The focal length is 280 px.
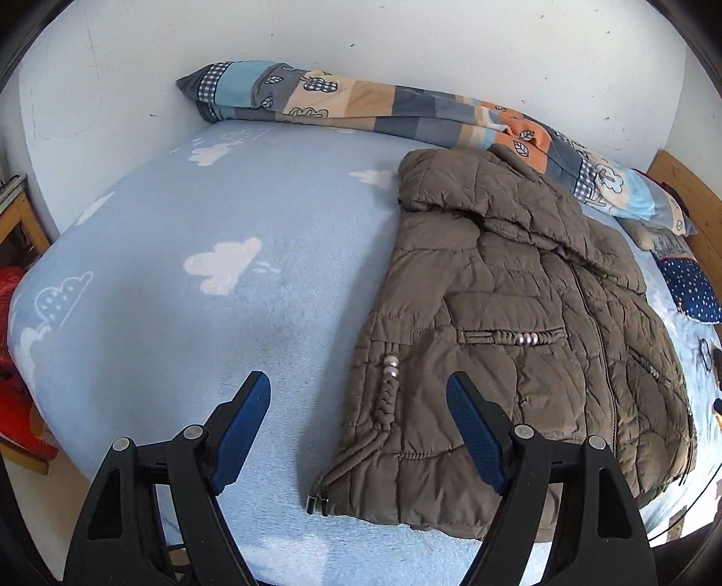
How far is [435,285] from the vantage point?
24.6cm

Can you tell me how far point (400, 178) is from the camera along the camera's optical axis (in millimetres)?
460

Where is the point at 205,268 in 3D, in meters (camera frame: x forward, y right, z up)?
(0.281, -0.176, 0.037)

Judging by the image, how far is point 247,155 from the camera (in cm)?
49.2

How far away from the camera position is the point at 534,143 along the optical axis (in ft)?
1.86

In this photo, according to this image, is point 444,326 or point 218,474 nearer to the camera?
point 218,474

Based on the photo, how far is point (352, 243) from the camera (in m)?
0.33

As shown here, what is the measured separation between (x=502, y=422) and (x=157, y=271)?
360 mm

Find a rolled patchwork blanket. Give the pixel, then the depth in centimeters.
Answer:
(361, 104), 59.5 centimeters

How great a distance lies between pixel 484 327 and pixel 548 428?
0.10 meters

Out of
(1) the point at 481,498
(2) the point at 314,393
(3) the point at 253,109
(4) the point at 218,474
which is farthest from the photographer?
(3) the point at 253,109

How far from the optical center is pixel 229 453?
6.7 centimetres

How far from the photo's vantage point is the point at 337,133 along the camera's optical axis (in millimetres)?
617

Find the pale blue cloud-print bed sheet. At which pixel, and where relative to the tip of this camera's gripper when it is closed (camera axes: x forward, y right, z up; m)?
(203,293), offset (0.128, -0.164, 0.042)

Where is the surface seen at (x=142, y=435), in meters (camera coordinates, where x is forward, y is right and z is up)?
(0.159, -0.182, -0.113)

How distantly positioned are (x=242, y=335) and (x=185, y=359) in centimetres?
6.0

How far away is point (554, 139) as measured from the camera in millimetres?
557

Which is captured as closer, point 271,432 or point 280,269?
point 271,432

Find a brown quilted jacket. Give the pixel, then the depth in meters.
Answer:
[518, 315], 0.233 meters

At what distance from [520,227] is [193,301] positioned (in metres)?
0.40
